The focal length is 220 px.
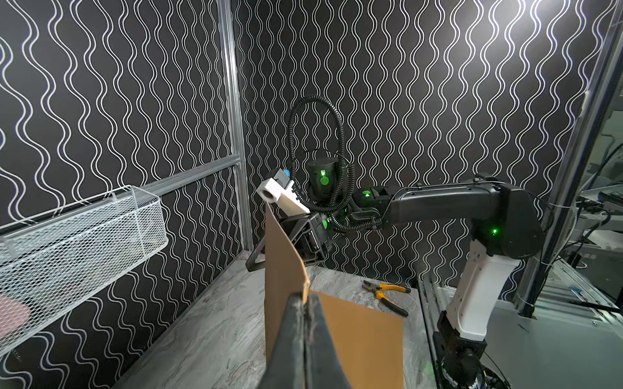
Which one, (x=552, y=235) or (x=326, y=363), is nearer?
(x=326, y=363)

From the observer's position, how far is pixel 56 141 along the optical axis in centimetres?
41.6

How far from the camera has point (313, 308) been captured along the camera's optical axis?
8.1cm

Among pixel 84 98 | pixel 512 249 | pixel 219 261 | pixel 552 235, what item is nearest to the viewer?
pixel 512 249

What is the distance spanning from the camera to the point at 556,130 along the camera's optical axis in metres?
0.541

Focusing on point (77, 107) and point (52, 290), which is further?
point (77, 107)

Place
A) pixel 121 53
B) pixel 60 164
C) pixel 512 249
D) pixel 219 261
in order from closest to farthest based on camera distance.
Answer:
pixel 512 249 → pixel 60 164 → pixel 121 53 → pixel 219 261

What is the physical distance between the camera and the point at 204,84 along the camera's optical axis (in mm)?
742

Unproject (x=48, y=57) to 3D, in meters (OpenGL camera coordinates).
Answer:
(-0.476, 0.217, -0.400)

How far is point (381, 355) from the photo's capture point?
564 millimetres

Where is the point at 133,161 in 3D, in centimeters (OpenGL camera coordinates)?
(-43.7, 5.2, -54.8)

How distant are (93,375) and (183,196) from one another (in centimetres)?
43.2

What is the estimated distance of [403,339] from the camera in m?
0.603

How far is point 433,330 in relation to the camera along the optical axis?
62.9 cm

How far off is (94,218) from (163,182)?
0.169 meters

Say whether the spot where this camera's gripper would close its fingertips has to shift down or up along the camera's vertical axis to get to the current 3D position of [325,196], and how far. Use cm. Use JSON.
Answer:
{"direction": "up", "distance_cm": 3.2}

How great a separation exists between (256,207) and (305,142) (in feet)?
1.251

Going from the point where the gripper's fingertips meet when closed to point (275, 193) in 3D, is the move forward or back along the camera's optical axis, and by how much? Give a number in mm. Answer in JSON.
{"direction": "forward", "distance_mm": 246}

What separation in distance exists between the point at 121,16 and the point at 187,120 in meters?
0.261

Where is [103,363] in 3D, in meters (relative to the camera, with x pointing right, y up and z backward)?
(-0.477, -0.394, -0.510)

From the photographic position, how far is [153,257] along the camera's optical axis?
61.7cm

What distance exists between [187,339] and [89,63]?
26.52 inches

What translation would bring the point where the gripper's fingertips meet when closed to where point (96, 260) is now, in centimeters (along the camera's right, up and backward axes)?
(-35.8, -7.1, -27.5)

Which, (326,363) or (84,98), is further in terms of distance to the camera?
(84,98)

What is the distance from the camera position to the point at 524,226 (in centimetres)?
36.0

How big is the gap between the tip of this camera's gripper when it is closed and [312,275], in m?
0.801

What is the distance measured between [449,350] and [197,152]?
2.800 feet
